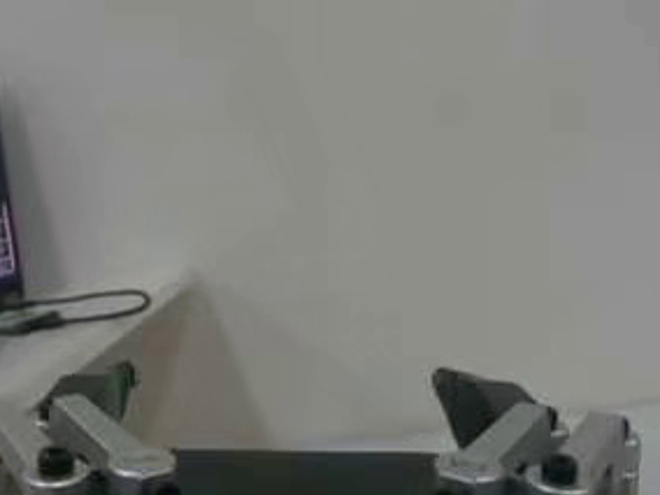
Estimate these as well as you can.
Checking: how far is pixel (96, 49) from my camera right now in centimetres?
It's roughly 79.1 cm from the lens.
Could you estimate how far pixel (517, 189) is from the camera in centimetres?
Roughly 73.1 cm.
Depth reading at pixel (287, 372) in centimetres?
Approximately 80.7 cm.
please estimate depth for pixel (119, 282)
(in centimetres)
Approximately 82.8 cm.
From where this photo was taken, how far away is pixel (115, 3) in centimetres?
Estimated at 77.7 cm.
